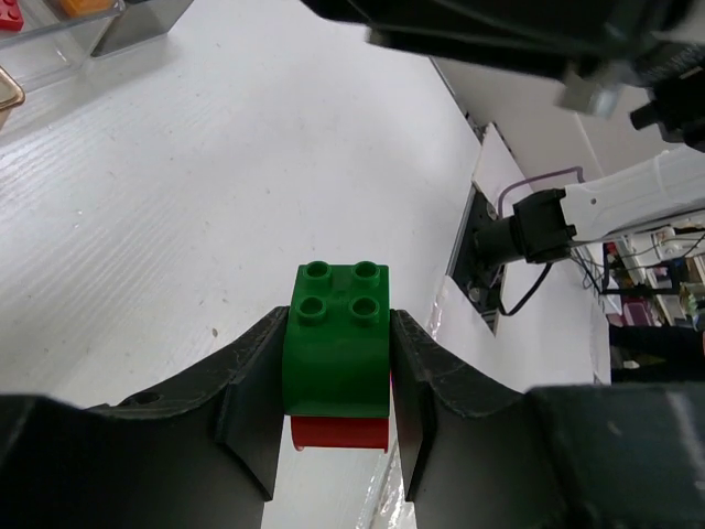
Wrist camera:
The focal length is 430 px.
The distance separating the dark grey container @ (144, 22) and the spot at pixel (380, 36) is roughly 21.3 cm.
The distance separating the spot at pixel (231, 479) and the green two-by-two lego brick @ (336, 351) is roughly 5.1 cm.
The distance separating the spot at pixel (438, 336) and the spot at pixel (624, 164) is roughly 52.8 cm.
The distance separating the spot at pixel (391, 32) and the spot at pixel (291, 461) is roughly 28.9 cm.
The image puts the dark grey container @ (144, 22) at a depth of 27.8 cm.
